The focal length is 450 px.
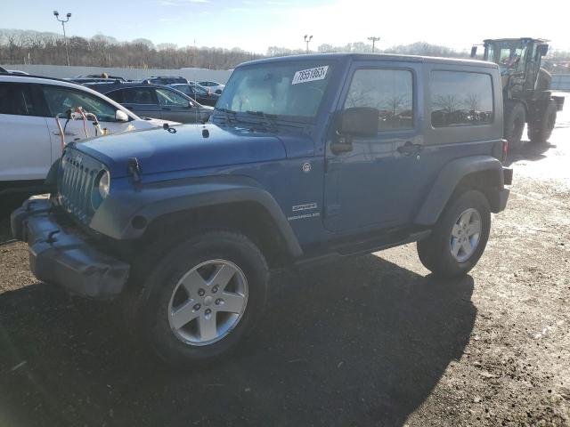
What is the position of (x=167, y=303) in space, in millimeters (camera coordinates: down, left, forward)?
(545, 707, 2695)

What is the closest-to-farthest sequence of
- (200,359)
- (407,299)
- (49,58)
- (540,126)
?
1. (200,359)
2. (407,299)
3. (540,126)
4. (49,58)

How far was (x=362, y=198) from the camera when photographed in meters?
3.62

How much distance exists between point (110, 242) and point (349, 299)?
2.18 m

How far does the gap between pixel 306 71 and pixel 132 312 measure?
2.21 m

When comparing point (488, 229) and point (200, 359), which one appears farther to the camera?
point (488, 229)

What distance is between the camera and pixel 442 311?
3867mm

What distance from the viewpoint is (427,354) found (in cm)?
323

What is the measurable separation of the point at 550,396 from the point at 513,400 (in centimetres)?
27

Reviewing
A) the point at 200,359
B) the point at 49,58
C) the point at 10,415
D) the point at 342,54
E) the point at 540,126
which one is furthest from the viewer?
the point at 49,58

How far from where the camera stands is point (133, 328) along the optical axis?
2.69 meters

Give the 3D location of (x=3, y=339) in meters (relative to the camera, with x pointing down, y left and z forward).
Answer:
(0.89, 2.00, 3.16)

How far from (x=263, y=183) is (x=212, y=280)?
2.39ft

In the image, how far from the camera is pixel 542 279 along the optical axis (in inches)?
180

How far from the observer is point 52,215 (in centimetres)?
331

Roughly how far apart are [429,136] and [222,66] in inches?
2889

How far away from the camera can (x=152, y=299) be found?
263 cm

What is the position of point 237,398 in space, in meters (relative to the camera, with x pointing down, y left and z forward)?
(1.12, 0.29, 2.70)

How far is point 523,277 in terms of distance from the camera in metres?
4.61

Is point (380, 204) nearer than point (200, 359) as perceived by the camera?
No

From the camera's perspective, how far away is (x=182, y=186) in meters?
2.67

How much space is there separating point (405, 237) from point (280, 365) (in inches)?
65.7

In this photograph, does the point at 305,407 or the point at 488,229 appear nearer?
the point at 305,407
